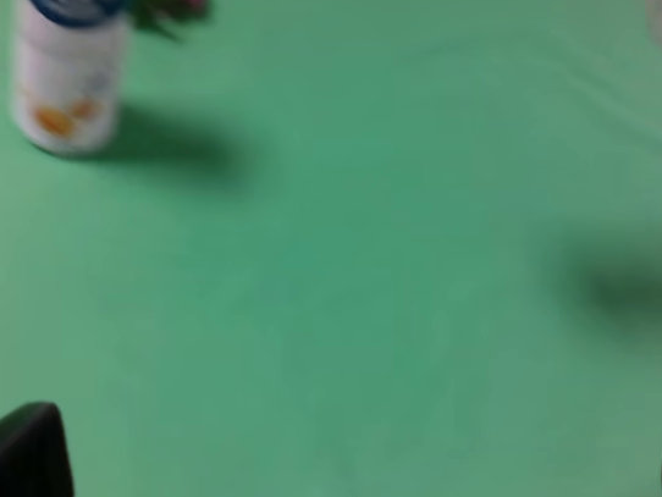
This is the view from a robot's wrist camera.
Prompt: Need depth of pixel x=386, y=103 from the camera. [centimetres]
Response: Looks like 50.3 centimetres.

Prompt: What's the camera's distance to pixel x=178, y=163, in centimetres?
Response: Somewhere near 42.2 centimetres.

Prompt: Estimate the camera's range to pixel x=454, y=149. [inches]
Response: 19.9 inches.

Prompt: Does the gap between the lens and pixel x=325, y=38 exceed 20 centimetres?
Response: yes

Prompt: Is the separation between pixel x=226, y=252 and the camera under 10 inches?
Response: no

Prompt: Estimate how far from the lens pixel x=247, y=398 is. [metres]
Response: Somewhere near 0.370 metres.

